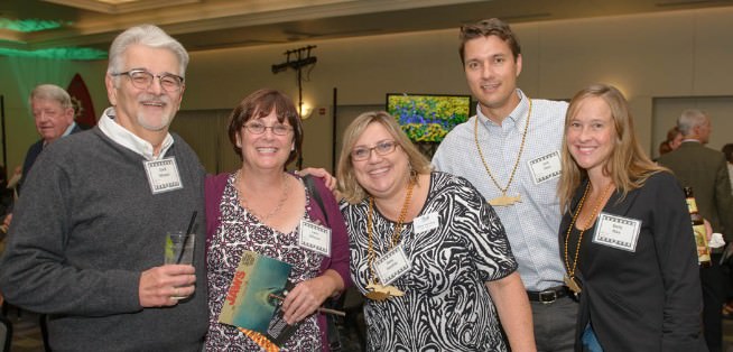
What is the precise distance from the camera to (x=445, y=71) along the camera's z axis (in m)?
10.3

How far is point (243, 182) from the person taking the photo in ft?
6.66

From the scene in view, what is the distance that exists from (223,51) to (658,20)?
8662 millimetres

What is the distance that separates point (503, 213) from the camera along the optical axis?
2195 millimetres

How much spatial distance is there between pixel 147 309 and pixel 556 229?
1.44m

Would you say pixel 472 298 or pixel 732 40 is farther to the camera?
pixel 732 40

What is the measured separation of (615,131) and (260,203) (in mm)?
1208

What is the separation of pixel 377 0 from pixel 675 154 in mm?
5042

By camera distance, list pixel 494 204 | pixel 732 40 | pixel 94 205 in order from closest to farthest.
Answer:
pixel 94 205 → pixel 494 204 → pixel 732 40

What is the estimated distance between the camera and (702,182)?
4.47 metres

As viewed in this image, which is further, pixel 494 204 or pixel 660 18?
pixel 660 18

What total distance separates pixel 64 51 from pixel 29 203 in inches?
530

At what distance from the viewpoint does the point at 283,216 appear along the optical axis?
1.98 meters

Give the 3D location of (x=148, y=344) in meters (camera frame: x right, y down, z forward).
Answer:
(-0.61, 0.47, 1.63)

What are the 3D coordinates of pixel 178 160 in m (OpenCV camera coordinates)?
(-0.59, -0.05, 1.83)

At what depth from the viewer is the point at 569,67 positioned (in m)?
9.26

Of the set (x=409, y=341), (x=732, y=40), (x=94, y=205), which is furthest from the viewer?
(x=732, y=40)

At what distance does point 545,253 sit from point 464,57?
0.82 m

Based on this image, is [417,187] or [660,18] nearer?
[417,187]

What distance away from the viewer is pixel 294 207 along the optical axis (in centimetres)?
202

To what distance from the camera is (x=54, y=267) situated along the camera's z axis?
148 centimetres

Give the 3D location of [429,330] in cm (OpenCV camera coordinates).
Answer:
(20, 48, 181)

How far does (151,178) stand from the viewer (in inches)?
65.4
